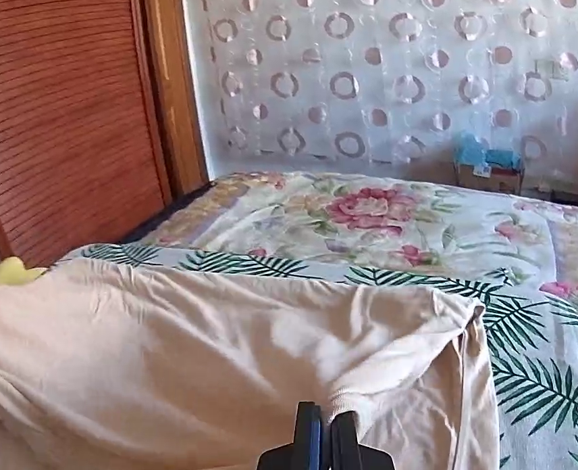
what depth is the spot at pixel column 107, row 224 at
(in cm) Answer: About 121.0 centimeters
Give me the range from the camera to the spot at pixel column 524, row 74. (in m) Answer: About 1.610 meters
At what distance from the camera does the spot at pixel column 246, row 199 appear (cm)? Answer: About 137.5 centimeters
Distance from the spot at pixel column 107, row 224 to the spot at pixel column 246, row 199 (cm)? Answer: About 45.4 centimeters
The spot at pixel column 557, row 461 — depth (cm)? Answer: About 22.2 centimeters
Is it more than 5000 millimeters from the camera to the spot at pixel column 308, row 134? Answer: No
